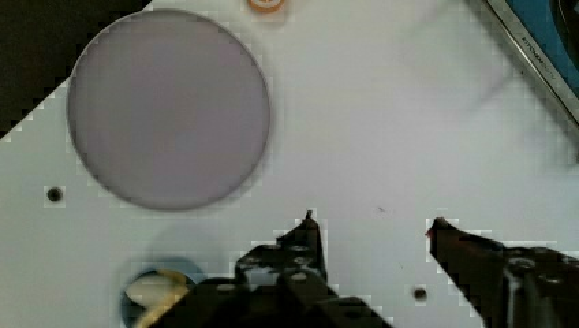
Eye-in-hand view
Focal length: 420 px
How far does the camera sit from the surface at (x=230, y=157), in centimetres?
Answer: 53.1 centimetres.
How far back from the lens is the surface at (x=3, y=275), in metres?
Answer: 0.549 metres.
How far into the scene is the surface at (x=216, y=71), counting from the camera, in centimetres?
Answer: 53.2 centimetres.
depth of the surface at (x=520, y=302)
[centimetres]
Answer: 11.7 centimetres.
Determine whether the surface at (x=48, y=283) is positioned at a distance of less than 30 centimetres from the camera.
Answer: No.
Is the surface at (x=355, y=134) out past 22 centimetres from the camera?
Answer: Yes.
